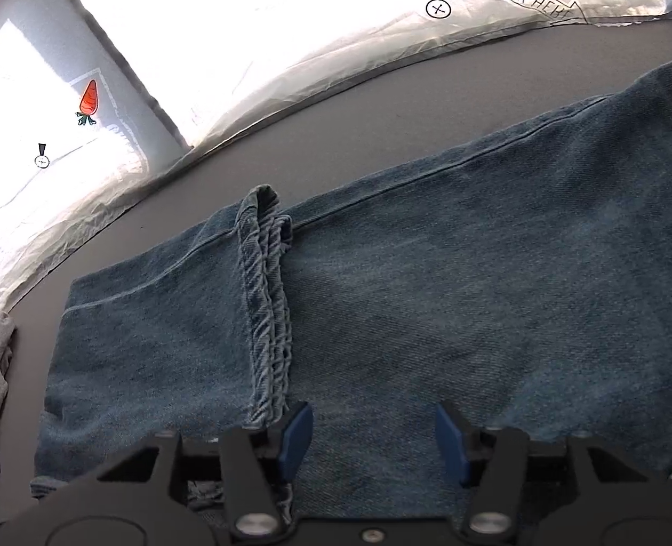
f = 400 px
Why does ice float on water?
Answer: Ice is less dense than liquid water.
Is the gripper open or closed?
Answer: It is open.
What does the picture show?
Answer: A gripper with blue-tipped fingers is above a piece of blue denim clothing on a grey surface, with a bright white printed sheet behind it.
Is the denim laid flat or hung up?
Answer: It is laid mostly flat on the surface, with part of it folded over.
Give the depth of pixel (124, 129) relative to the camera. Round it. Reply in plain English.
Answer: It's 49 cm away.
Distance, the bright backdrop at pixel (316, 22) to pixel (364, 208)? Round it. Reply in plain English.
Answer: 29 cm or so.
